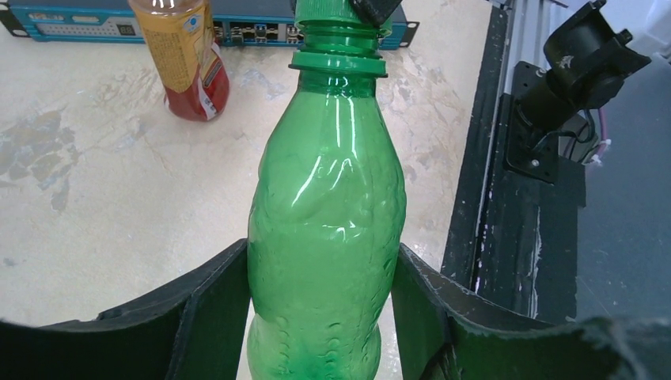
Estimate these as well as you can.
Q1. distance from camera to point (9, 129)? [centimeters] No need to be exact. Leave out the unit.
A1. 34

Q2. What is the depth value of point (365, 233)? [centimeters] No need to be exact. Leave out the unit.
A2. 11

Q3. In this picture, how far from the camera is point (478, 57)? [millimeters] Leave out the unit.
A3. 516

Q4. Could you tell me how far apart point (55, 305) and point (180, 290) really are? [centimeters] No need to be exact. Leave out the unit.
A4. 28

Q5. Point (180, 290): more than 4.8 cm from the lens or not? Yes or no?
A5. Yes

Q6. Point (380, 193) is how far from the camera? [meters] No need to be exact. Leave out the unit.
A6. 0.11

